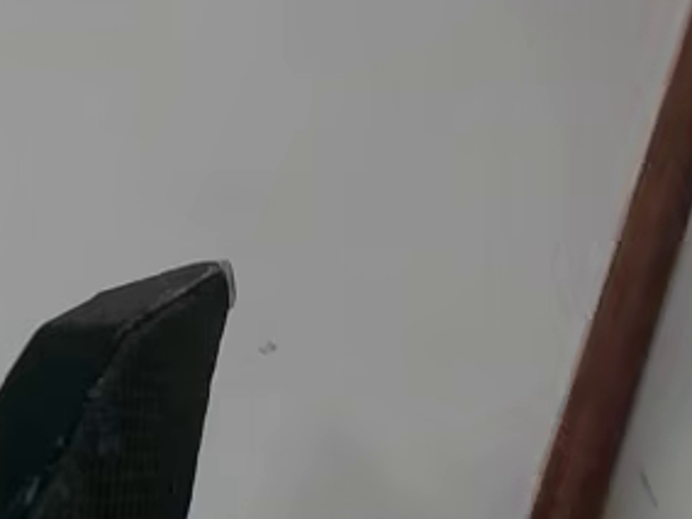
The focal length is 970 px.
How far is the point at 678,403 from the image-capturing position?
0.522 ft

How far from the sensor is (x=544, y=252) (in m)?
0.182

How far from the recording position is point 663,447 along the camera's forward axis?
0.509 ft

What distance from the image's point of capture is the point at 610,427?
0.137m

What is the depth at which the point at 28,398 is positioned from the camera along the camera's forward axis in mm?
72

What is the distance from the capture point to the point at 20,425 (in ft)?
0.229

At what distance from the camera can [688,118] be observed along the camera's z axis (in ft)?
0.526

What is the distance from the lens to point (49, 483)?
0.214 feet
